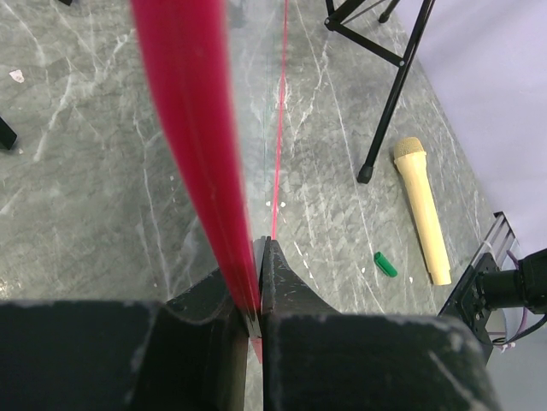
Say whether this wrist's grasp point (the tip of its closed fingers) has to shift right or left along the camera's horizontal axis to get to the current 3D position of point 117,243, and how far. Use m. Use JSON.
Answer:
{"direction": "left", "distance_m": 0.114}

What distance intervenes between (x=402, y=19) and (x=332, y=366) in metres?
0.922

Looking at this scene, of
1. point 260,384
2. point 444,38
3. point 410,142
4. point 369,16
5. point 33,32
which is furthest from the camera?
point 444,38

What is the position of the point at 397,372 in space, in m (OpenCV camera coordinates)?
(0.012, 0.016, 0.031)

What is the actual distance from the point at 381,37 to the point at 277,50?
1.121ft

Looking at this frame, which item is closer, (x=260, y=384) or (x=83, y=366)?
(x=83, y=366)

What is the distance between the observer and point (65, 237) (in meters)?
0.238

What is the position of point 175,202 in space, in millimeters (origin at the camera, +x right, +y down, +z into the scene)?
(-86, -5, 298)

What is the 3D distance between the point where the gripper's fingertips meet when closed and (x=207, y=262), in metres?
0.162

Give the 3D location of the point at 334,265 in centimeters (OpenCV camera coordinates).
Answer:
(7.4, 6.9, 39.7)

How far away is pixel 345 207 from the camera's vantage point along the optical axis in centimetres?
44.1

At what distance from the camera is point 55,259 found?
0.755 feet

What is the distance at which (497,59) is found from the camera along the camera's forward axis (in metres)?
0.699

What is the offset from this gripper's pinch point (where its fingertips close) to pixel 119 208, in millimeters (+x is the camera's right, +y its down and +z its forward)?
(-117, -17, 117)

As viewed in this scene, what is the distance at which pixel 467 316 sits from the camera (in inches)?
21.17

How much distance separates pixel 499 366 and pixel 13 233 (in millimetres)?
712

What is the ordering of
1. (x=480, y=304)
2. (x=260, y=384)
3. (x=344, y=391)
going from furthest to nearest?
(x=480, y=304) → (x=260, y=384) → (x=344, y=391)

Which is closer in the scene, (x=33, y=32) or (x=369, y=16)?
(x=33, y=32)

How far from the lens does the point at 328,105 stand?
1.593ft

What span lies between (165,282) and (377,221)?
316 mm

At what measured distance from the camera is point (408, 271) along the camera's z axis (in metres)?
0.488

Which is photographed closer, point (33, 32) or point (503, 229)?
point (33, 32)

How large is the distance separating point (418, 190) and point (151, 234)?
41.0cm

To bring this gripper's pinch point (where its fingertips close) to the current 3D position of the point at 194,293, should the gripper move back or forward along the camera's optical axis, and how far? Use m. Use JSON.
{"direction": "back", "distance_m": 0.061}

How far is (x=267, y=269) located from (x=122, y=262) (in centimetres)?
18.8

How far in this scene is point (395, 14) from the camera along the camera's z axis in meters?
0.756

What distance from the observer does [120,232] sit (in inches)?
10.30
